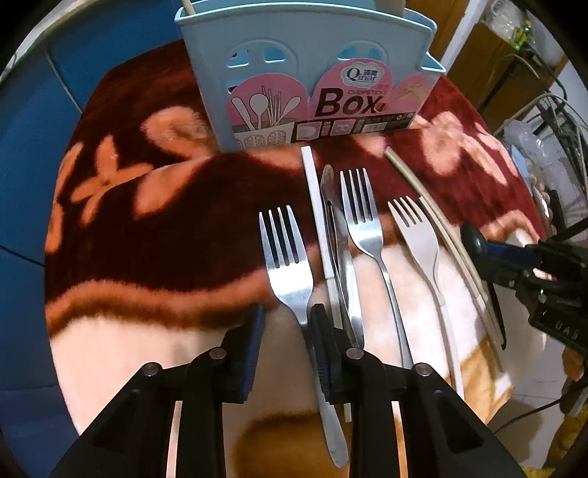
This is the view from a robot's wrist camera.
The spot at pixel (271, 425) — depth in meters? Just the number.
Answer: 0.104
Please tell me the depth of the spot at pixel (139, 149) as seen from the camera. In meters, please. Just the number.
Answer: 0.160
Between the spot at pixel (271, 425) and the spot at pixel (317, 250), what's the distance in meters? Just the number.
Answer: 0.109
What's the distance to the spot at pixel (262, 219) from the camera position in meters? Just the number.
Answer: 0.132
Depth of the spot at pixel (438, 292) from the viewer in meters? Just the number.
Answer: 0.127
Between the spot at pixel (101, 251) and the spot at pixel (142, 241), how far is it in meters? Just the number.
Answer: 0.041
